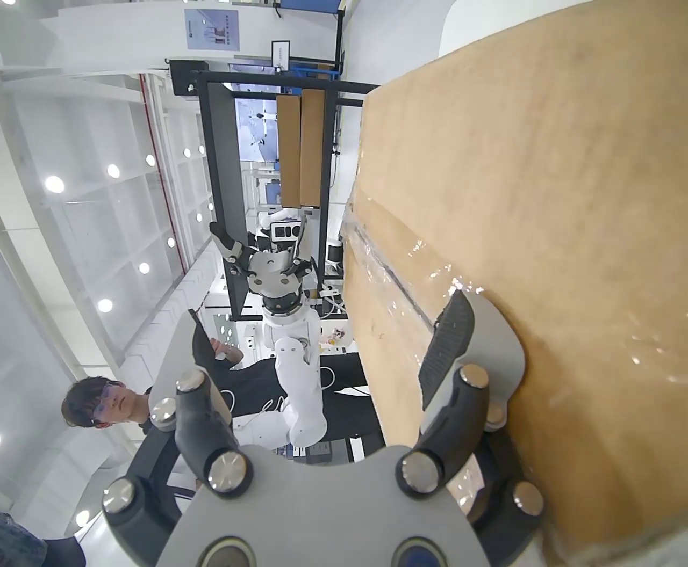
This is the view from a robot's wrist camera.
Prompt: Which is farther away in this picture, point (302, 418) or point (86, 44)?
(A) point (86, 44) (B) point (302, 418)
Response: A

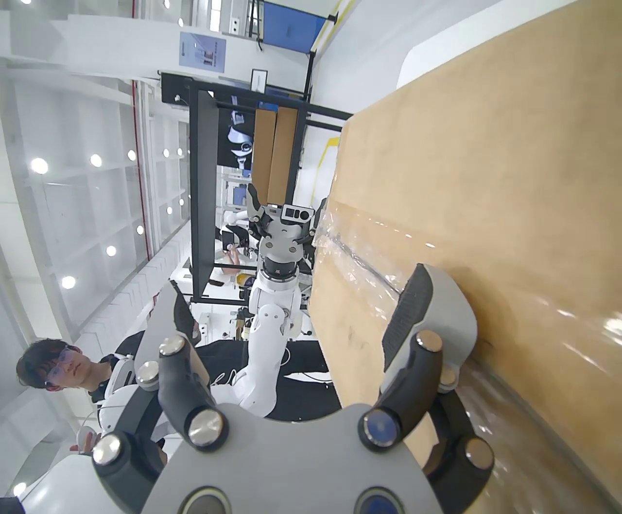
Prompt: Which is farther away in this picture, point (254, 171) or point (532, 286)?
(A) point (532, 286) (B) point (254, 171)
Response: B

